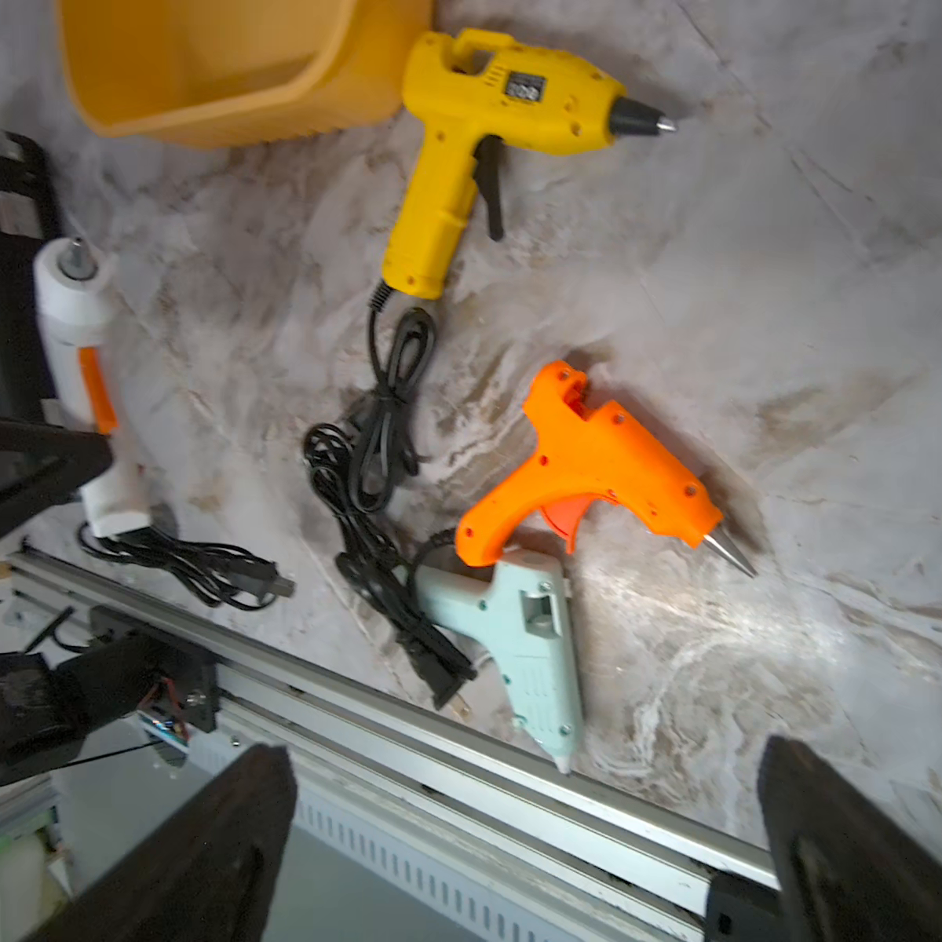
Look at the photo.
Question: Advance the TCP 35 cm along its approach direction: would it remain short of the yellow glue gun seen at x=542, y=103? (Y/N)
Answer: N

Question: how much further does the gripper need to advance to be level with the orange gun seen at x=599, y=459
Use centimetres. Reply in plain English.
Answer: The forward distance from the fingertips along the gripper's pointing direction to the orange gun seen at x=599, y=459 is 15.2 cm.

Question: My fingers vs the orange gun seen at x=599, y=459: how far apart, left to right, in centimetres? Reply in plain English.
Answer: The horizontal offset in the image from the tool tip to the orange gun seen at x=599, y=459 is 3.0 cm right.

Question: How far do I need to slide sideways to line up with the yellow glue gun seen at x=542, y=103, in centimetres? Reply in plain English.
Answer: To line the gripper up with the yellow glue gun seen at x=542, y=103, it needs to move 0.4 cm right.

